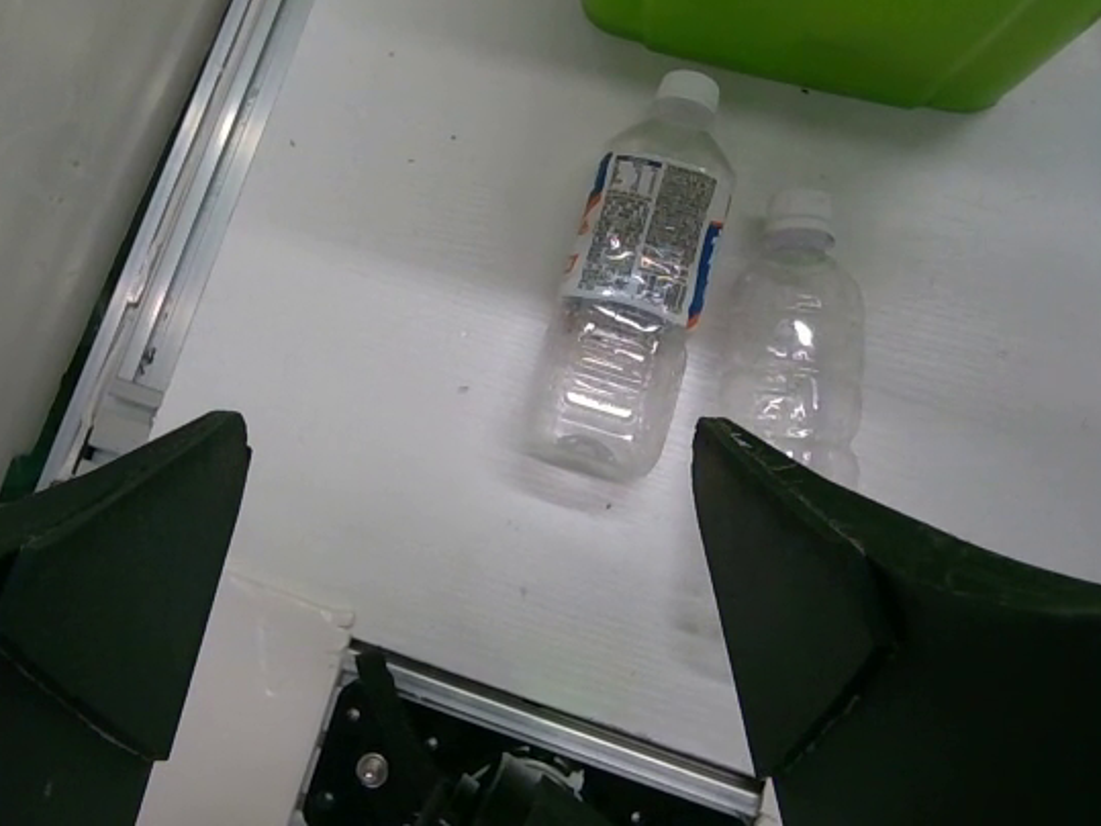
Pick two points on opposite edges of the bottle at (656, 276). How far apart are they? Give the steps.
Physical size ≈ 5.9 cm
Edges: (572, 254), (703, 289)
Size in pixels = √((703 - 572)² + (289 - 254)²) = 136 px
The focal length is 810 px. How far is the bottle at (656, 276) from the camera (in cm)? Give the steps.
Distance from the camera = focal length × physical size / size in pixels = 810 × 5.9 / 136 = 35.1 cm
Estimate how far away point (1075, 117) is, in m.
0.41
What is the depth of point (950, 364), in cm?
39.2
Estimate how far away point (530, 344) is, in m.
0.41
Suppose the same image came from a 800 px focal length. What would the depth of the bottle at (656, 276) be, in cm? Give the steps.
Distance from the camera = focal length × physical size / size in pixels = 800 × 5.9 / 136 = 34.7 cm
